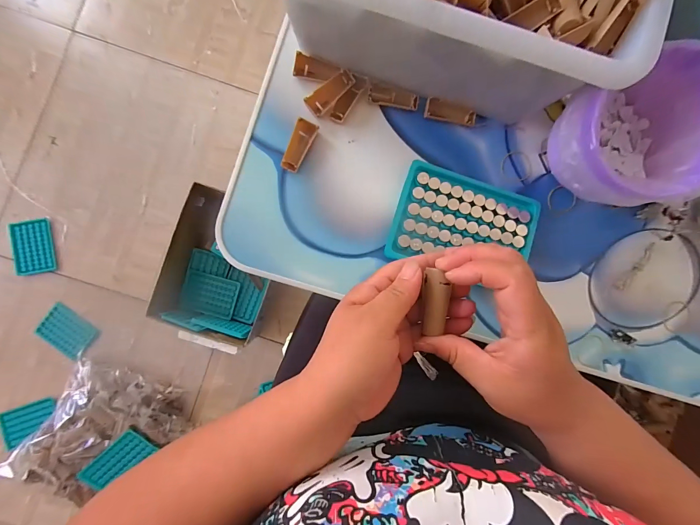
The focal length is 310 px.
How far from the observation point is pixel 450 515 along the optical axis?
0.564 feet

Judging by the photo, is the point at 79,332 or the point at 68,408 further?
the point at 79,332

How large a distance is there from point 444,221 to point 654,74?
22.0 cm

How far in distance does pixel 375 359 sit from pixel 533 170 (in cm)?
26.3

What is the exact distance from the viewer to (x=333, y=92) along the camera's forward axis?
1.002 feet

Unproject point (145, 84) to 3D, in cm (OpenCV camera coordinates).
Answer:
(-55.4, -48.2, 85.0)

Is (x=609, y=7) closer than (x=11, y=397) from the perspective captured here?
Yes

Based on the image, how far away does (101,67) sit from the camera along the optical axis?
2.808ft

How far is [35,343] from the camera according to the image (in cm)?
79.4

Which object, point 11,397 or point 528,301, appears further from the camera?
point 11,397

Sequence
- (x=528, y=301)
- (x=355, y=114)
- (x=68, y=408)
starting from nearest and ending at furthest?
(x=528, y=301) < (x=355, y=114) < (x=68, y=408)

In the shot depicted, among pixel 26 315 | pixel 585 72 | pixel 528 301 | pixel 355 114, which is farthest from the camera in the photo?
pixel 26 315

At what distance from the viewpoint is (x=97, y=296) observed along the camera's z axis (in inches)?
31.08

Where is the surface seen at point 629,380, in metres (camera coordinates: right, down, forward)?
(0.276, 0.116, 0.309)

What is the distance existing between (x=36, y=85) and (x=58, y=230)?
1.346 feet

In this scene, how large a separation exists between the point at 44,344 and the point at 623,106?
1.213m

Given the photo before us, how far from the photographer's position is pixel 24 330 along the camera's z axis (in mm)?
778

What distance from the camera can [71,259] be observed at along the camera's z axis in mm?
817

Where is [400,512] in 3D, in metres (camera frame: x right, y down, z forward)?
(0.027, 0.133, 0.166)

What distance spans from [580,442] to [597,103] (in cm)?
24.1

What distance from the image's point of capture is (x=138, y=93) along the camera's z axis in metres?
0.847

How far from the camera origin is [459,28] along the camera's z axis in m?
0.204

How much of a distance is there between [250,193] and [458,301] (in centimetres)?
21.2
